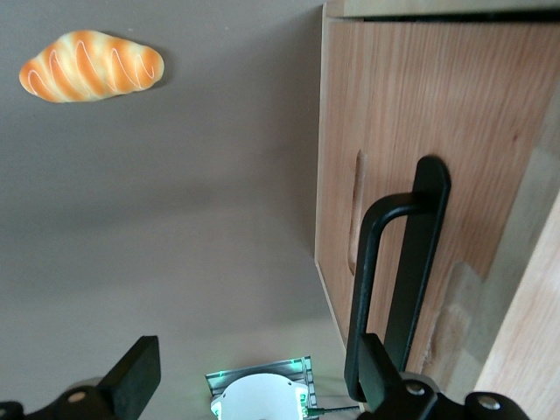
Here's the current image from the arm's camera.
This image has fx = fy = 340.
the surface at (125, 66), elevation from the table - 3.0 cm.
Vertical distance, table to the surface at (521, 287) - 32.8 cm.
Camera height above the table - 40.6 cm.
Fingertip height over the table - 29.0 cm.
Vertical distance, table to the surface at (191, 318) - 0.0 cm.
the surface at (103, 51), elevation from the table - 3.1 cm.
